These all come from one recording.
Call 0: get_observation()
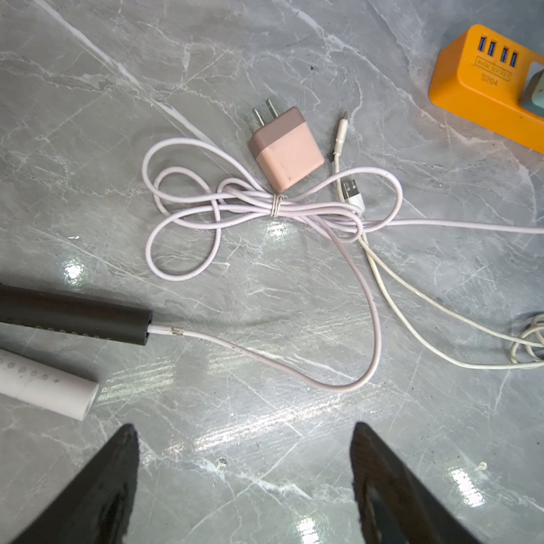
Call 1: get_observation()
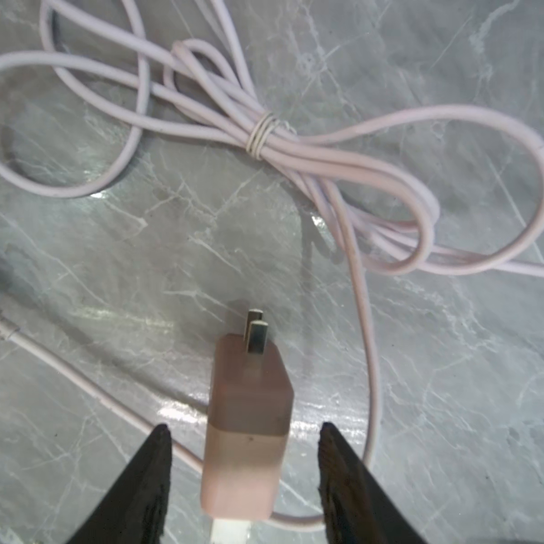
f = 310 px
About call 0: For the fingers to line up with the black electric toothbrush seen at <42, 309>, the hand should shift 138 mm to the left.
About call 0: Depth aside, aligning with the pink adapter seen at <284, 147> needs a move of 27 mm to the right and 60 mm up.
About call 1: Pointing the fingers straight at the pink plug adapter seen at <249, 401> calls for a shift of 1 mm to the right and 8 mm up.
